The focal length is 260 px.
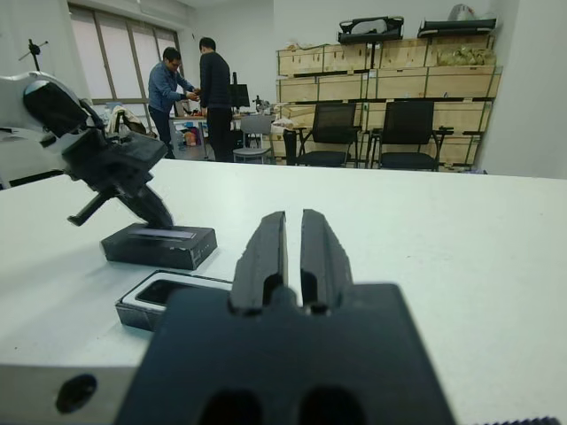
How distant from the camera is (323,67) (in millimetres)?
2667

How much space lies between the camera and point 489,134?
2151 mm

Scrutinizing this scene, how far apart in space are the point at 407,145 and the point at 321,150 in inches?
31.65

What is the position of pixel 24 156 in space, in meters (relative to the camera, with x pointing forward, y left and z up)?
(2.690, 2.823, 0.750)

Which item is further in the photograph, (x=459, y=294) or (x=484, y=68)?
(x=484, y=68)

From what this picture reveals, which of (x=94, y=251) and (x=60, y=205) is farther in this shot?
(x=60, y=205)

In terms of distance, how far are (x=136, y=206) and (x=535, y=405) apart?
15.85 inches

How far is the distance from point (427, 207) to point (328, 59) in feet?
8.986

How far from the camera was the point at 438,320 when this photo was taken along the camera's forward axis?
0.220m

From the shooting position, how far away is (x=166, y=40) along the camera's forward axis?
4697mm

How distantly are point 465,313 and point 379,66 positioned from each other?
9.223 feet

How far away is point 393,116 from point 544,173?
1.153 m

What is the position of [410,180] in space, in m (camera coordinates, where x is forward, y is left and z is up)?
(0.583, -0.263, 0.105)

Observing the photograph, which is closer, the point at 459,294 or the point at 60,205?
the point at 459,294

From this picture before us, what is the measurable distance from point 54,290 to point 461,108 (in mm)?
2787

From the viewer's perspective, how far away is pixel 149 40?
4.412 meters

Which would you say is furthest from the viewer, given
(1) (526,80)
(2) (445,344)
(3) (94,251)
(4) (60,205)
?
(1) (526,80)

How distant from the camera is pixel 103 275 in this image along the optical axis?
0.945 ft

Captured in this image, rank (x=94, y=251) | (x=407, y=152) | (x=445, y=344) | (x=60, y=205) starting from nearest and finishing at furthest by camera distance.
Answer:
(x=445, y=344)
(x=94, y=251)
(x=60, y=205)
(x=407, y=152)

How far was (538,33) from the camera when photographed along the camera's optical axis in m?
1.670

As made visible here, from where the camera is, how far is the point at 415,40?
2.266 metres

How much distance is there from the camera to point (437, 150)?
2.244 metres

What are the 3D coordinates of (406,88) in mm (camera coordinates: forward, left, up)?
(2366, -1027, 1257)
